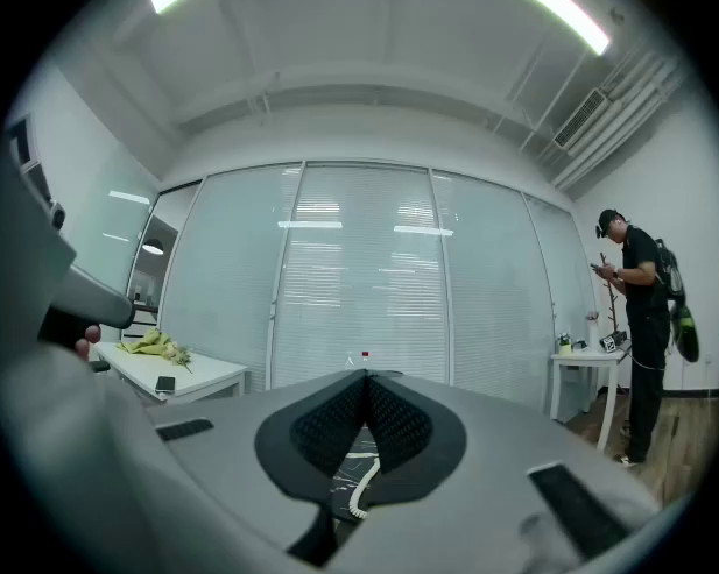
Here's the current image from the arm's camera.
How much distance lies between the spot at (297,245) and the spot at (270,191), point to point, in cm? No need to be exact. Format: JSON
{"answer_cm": 57}
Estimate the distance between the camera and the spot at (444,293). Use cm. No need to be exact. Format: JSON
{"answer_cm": 105}
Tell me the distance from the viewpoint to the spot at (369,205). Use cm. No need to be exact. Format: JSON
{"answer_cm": 119}
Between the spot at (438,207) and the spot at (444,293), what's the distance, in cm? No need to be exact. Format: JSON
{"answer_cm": 66}
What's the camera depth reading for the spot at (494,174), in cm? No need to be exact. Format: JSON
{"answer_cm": 130}
